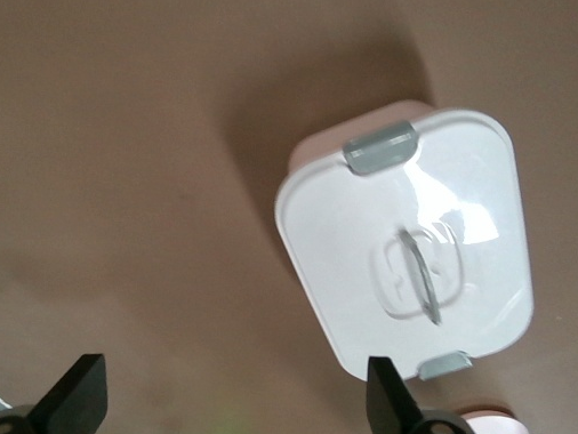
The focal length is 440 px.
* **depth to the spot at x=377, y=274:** 48.4 centimeters
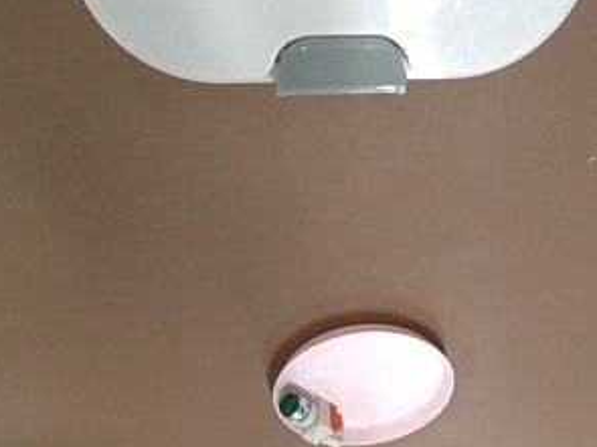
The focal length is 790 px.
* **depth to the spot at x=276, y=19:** 37.4 centimeters
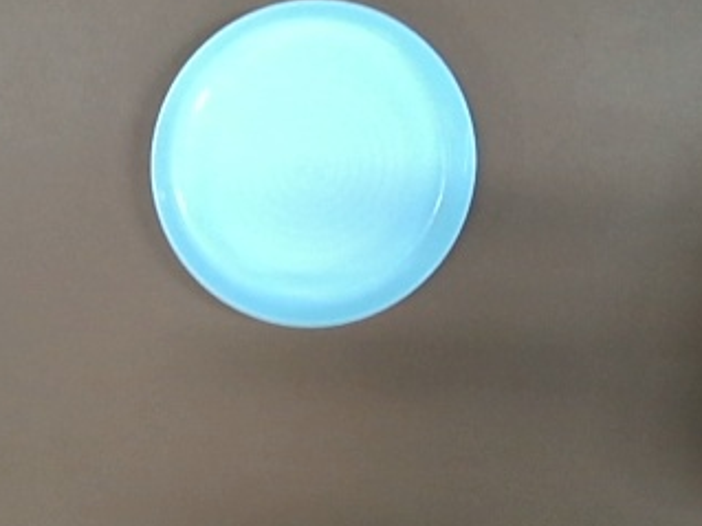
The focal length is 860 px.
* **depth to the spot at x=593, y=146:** 53.2 centimeters
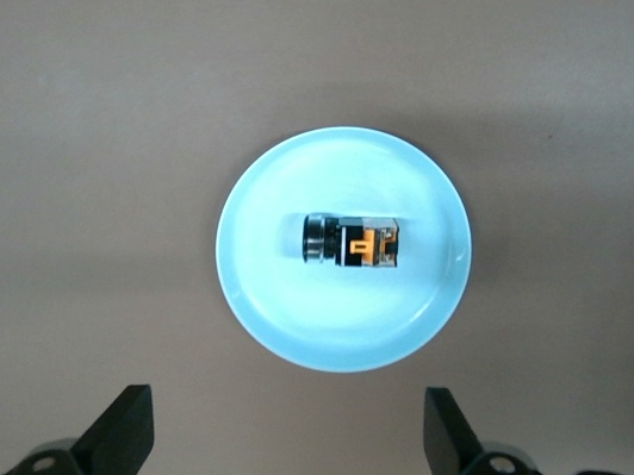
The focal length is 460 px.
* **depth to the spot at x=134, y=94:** 33.1 centimeters
